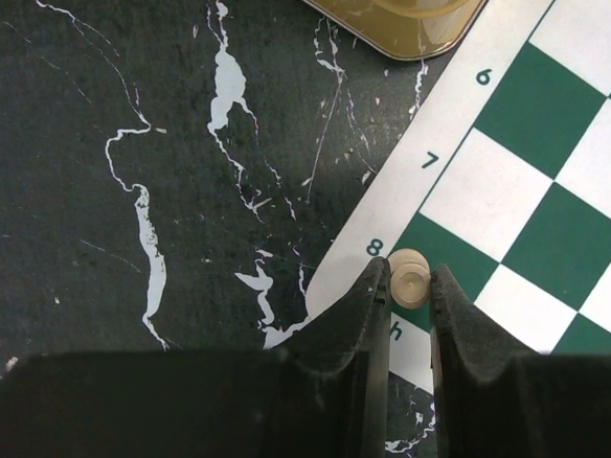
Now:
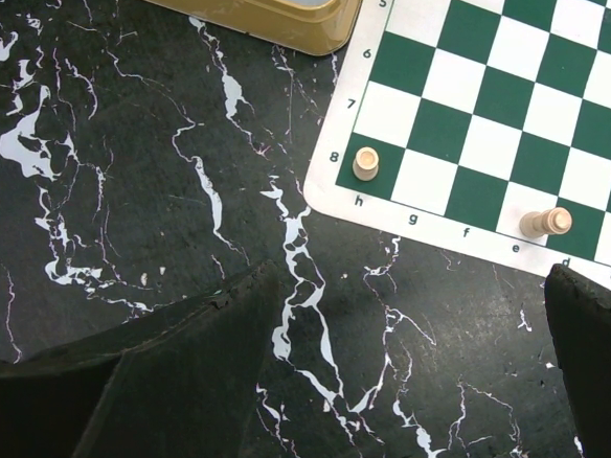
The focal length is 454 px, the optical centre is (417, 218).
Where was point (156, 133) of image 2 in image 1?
[80, 126]
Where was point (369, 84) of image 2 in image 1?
[472, 133]
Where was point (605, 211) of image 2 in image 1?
out of view
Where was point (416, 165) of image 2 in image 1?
[508, 296]
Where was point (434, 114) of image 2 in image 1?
[567, 216]
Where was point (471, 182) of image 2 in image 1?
[589, 345]
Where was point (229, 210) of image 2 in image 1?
[176, 291]
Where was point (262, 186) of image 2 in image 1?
[240, 264]
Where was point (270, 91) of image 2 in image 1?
[295, 101]
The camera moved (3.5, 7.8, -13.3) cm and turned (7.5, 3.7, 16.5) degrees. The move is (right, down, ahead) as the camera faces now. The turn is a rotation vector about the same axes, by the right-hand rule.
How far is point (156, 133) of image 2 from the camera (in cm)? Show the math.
Match in image 1: (80, 126)
Lens distortion: small
Without the rotation = (80, 126) rotated by (-7.5, -3.7, -16.5) degrees = (29, 291)
Shift in y = 291 - 133 = 158 px
Pixels from centre = 291 - 218 = 73 px
Depth = (focal length * move down - pixels from centre * move ahead) / shift = (454 * 7.8 - 73 * (-13.3)) / 158 = (3541.2 - (-970.9)) / 158 = 4512.1 / 158 = 28.6 cm
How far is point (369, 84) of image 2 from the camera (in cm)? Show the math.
Match in image 1: (472, 133)
Lens distortion: small
Without the rotation = (472, 133) rotated by (-7.5, -3.7, -16.5) degrees = (425, 185)
Shift in y = 185 - 84 = 101 px
Pixels from centre = 185 - 218 = -33 px
Depth = (focal length * move down - pixels from centre * move ahead) / shift = (454 * 7.8 - (-33) * (-13.3)) / 101 = (3541.2 - 438.9) / 101 = 3102.3 / 101 = 30.7 cm
